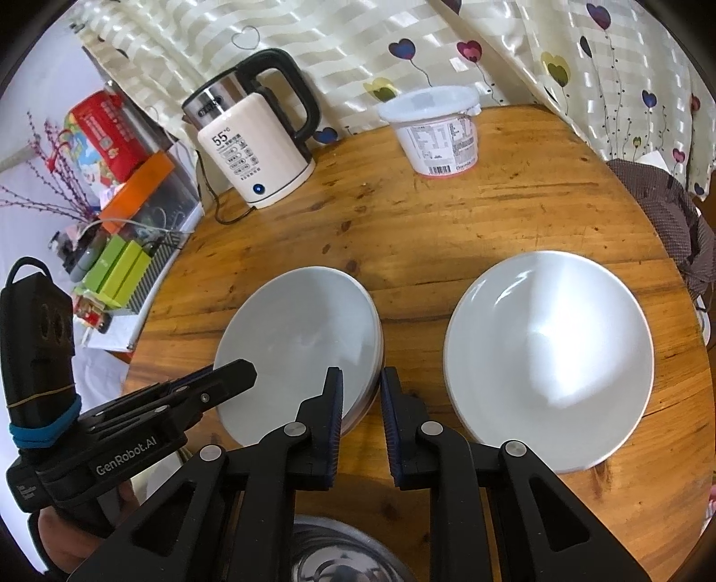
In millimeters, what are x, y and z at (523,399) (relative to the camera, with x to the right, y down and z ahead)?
(90, 52, 123)

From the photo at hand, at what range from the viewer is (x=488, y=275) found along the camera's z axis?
131 millimetres

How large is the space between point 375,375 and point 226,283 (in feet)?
0.98

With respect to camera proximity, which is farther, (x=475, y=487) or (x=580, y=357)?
(x=580, y=357)

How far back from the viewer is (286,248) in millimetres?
329

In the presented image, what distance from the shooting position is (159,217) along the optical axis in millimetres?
575

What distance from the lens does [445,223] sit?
9.73 inches

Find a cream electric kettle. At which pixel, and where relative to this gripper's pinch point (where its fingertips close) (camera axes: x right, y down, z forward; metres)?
(254,151), offset (-0.156, -0.267, 0.220)

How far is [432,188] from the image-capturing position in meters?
0.28

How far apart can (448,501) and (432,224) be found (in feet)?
0.80

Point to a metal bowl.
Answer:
[340, 555]

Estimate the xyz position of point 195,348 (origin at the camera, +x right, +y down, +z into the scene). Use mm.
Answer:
(-206, 56, 304)

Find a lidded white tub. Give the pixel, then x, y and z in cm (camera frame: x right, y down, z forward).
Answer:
(438, 134), at (8.3, -17.4, 23.4)

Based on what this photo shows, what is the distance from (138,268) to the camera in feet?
1.65

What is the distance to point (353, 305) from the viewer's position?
0.520 feet

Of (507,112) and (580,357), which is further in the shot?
(507,112)

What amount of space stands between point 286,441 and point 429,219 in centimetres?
24.2

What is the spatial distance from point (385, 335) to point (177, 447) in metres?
0.16

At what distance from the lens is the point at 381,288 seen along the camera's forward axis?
23.6cm

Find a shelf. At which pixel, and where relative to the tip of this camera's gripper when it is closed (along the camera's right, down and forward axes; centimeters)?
(121, 269), offset (-54.9, -11.8, 33.1)
